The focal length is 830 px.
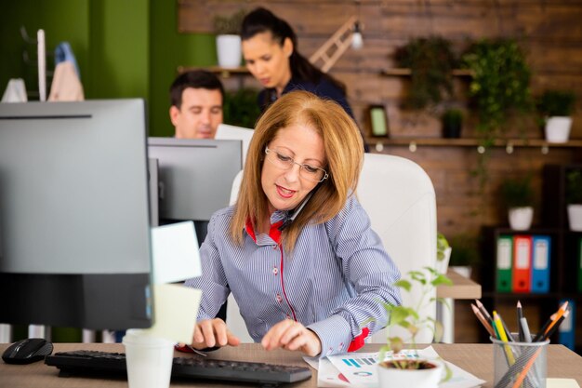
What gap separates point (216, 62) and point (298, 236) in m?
3.26

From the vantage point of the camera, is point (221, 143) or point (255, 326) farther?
point (221, 143)

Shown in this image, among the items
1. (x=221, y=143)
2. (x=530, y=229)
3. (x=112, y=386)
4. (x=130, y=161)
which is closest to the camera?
(x=130, y=161)

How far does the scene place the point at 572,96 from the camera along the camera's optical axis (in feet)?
15.8

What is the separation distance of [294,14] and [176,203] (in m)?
2.83

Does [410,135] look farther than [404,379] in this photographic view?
Yes

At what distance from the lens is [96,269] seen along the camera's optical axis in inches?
42.1

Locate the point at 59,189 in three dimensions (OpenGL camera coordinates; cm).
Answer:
(-30, 1, -106)

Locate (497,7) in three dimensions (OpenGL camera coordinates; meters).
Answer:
(1.22, 1.10, -4.88)

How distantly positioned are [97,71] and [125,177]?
3654 millimetres

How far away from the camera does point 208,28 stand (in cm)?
481

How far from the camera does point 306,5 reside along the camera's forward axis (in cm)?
484

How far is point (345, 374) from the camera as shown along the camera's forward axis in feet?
4.22

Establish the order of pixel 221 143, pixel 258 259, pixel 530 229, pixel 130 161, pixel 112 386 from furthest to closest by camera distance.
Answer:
pixel 530 229
pixel 221 143
pixel 258 259
pixel 112 386
pixel 130 161

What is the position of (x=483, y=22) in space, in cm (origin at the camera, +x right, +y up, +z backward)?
(114, 101, -489)

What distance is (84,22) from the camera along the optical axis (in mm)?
4297

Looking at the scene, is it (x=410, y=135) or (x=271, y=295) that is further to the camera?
(x=410, y=135)

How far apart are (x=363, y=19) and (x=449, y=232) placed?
4.50 ft

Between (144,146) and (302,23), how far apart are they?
3.91m

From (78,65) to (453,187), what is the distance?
2.28m

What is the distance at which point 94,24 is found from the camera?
4.49m

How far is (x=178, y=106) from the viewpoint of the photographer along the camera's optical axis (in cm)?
365

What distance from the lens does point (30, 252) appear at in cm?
109
